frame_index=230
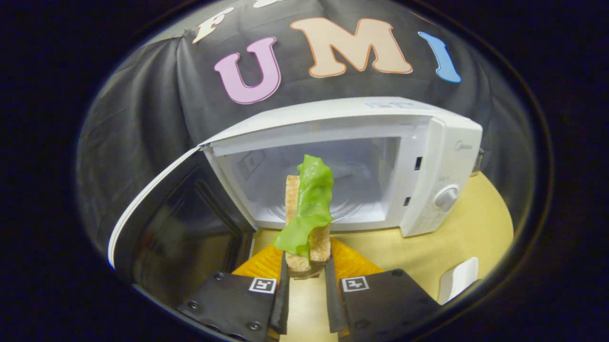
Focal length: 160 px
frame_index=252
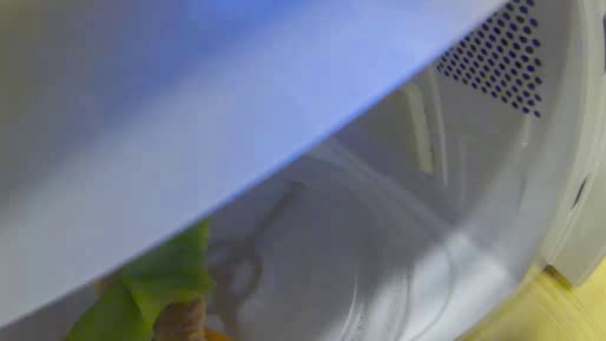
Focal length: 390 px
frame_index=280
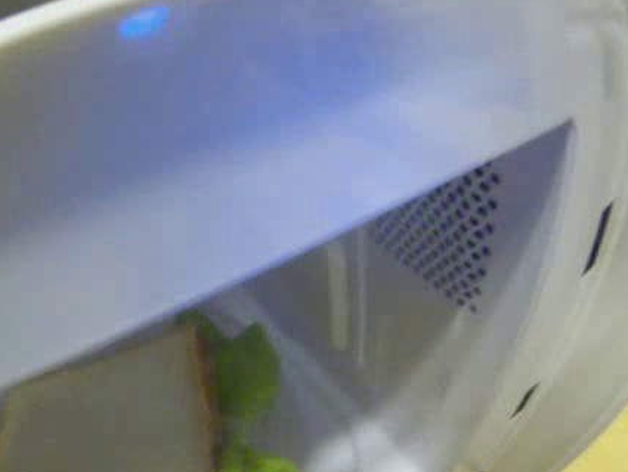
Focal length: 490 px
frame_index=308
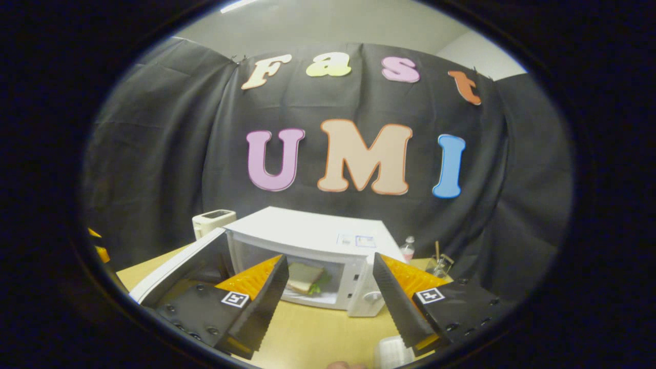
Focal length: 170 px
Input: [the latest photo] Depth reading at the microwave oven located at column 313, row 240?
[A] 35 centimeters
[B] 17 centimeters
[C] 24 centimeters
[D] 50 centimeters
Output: A
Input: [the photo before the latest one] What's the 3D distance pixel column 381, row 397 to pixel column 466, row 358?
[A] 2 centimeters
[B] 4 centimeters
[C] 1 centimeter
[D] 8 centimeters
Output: D
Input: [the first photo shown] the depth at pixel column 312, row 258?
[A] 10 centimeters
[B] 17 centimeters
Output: A
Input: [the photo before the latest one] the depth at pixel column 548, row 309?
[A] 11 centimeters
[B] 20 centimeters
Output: A
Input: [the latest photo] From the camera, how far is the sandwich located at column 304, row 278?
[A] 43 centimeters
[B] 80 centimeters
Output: A
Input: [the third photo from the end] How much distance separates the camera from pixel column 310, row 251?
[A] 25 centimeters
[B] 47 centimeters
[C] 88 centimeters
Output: A
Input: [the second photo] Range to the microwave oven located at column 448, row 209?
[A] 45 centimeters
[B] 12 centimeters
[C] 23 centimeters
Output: C
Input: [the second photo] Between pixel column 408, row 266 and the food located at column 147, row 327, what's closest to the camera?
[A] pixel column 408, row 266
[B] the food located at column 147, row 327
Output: B
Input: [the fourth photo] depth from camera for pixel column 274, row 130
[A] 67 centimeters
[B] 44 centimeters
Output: A
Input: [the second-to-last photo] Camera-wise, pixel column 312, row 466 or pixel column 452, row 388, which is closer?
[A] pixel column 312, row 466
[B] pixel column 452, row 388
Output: B
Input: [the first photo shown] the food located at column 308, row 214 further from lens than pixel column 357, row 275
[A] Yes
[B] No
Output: A
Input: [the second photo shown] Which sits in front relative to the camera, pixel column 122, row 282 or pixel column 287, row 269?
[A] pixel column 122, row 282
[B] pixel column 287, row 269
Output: A
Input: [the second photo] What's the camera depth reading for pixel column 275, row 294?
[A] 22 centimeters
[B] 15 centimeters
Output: A
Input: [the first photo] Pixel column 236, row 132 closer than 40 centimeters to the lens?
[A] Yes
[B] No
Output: A
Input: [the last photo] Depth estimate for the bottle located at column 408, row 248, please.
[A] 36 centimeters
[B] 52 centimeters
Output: B
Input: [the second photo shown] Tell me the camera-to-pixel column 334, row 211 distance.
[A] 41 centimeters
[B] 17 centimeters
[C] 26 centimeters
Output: C
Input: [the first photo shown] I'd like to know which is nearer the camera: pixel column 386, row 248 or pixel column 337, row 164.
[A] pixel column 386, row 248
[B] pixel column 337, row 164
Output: A
